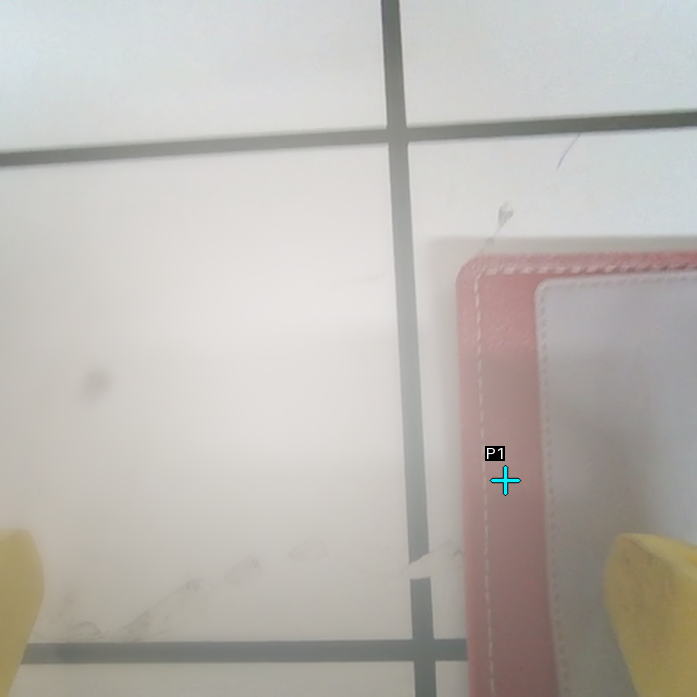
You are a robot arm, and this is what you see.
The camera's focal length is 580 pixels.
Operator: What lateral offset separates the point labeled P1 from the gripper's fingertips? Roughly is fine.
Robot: Right by 3 cm
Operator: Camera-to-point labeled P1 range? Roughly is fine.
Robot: 11 cm
